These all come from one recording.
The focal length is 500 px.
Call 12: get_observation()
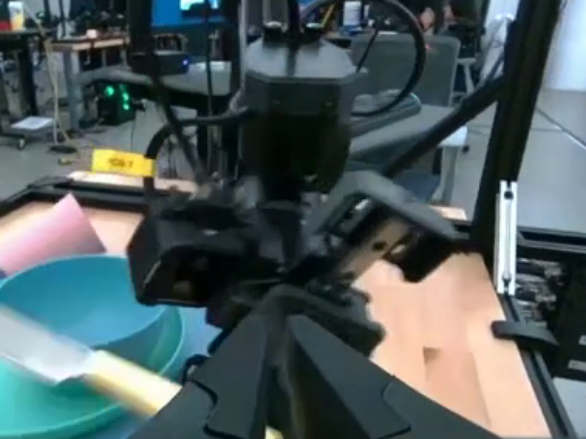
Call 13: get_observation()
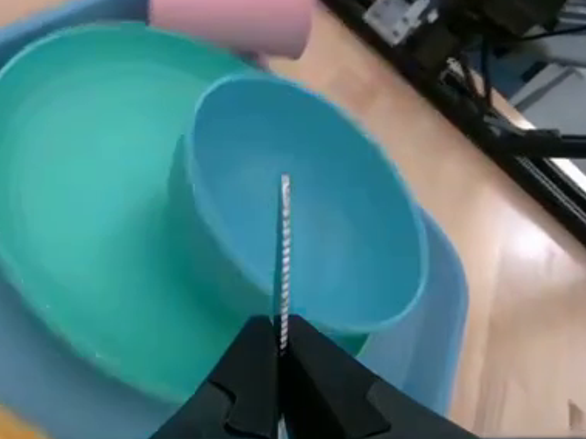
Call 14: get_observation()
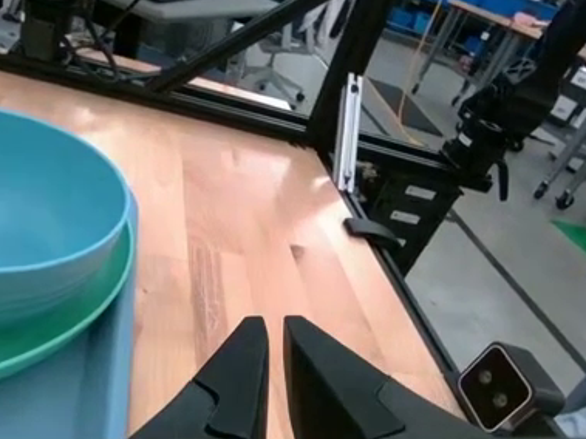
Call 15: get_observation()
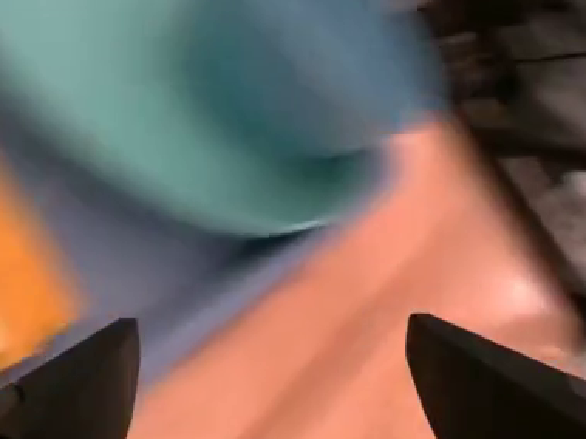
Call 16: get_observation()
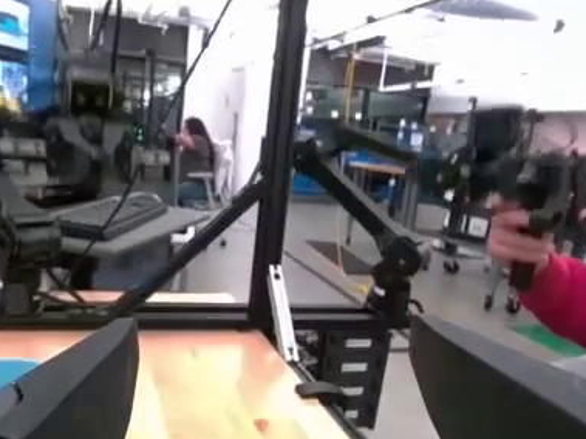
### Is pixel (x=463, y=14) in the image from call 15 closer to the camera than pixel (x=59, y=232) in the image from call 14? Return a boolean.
False

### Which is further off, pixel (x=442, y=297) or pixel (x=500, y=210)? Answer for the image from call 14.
Pixel (x=500, y=210)

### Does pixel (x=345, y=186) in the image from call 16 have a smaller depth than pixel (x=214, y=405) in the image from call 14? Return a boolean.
False

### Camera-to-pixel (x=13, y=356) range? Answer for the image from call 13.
21.6 cm

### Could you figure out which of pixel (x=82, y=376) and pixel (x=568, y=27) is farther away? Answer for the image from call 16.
Pixel (x=568, y=27)

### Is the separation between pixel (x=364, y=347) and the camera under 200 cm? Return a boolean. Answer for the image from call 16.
True

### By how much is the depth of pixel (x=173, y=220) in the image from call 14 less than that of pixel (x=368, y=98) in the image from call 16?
591.4 cm

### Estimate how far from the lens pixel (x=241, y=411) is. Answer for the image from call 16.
55.7 cm

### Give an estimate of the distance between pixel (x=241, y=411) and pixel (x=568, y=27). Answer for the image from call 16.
650.7 cm

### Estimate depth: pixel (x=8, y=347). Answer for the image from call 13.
21.7 cm

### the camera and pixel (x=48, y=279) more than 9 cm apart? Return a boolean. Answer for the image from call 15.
True

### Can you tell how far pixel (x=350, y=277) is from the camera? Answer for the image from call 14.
45.9 cm

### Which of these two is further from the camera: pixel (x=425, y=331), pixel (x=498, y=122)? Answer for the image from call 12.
Pixel (x=498, y=122)

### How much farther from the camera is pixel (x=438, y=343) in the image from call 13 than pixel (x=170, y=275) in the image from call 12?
13.5 cm

